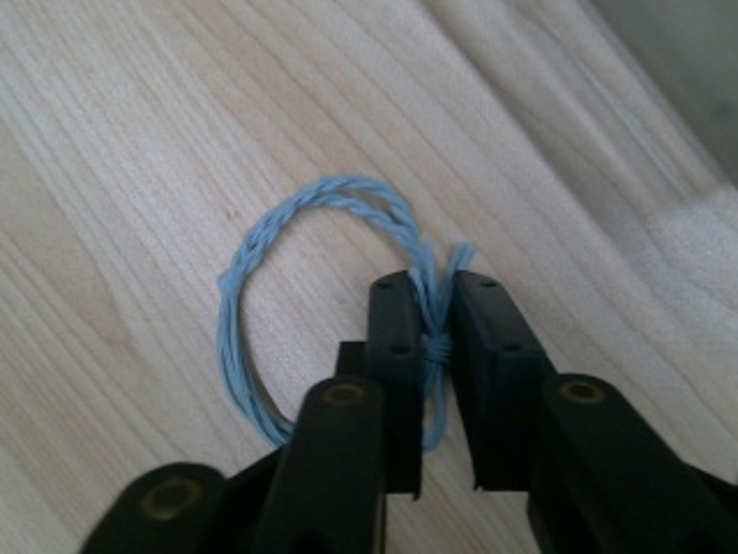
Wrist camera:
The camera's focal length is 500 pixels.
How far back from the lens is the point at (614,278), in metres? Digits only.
0.107
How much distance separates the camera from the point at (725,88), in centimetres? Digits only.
8.2
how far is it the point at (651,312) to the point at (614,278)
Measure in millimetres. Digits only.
11
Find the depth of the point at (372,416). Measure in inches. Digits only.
2.5
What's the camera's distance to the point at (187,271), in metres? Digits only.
0.114
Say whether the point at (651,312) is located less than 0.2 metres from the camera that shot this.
Yes
